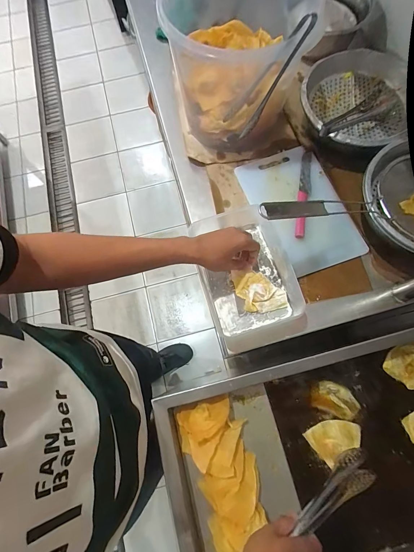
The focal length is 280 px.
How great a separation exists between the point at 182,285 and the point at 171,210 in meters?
0.59

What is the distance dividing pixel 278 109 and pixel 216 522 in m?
0.86

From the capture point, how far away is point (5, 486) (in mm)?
201

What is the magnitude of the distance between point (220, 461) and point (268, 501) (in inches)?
5.76

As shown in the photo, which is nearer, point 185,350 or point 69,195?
point 185,350

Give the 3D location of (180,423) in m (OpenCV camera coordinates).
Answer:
(-0.053, 0.293, 0.561)

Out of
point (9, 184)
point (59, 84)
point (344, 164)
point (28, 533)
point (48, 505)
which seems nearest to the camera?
point (28, 533)

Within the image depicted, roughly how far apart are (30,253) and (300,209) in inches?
15.14

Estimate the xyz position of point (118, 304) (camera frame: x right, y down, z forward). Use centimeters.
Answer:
(-47.6, 15.3, 150.8)

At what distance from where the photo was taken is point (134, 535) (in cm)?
118.7

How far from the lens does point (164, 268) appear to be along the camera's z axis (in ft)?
5.10

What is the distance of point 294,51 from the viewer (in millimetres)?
461

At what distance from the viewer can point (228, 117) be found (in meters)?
0.60

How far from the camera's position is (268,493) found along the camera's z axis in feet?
1.85

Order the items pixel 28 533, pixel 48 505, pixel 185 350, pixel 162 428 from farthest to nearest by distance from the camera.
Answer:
pixel 185 350
pixel 162 428
pixel 48 505
pixel 28 533

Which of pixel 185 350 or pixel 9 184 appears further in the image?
pixel 9 184

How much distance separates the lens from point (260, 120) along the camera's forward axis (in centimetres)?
61.5

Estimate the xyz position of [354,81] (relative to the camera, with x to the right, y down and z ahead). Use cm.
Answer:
(36.5, -48.0, 69.7)

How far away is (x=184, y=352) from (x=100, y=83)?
6.835ft

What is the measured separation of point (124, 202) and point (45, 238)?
154.7cm

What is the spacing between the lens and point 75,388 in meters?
0.31

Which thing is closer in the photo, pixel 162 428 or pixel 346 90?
pixel 162 428

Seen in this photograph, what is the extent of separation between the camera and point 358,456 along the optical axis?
20.64 inches
